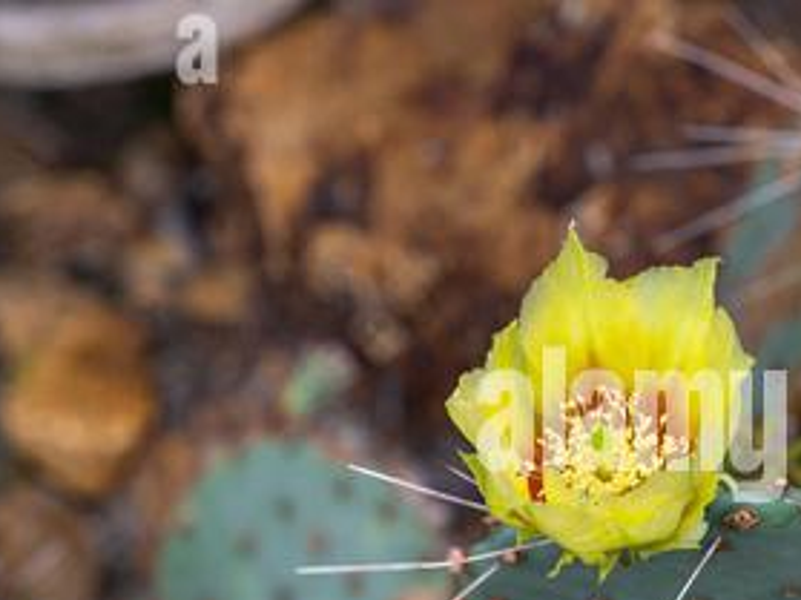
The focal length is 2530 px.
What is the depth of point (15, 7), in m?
0.84
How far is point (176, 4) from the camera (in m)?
0.83
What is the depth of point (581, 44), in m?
0.80
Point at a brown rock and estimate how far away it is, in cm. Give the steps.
Position in the image: (81, 403)
Opposite edges: (61, 486), (101, 308)
Span in the image = √((101 − 61)² + (486 − 308)²) = 182 px
Real span ≈ 6.1 cm
Distance = focal length × real span ÷ span in the image = 2530 × 6.1 ÷ 182 = 84.8 cm
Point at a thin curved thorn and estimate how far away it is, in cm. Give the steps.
Position in the image: (417, 564)
Opposite edges: (297, 572), (549, 544)
Span in the image = √((549 − 297)² + (572 − 544)²) = 254 px
Real span ≈ 5.4 cm
Distance = focal length × real span ÷ span in the image = 2530 × 5.4 ÷ 254 = 53.8 cm
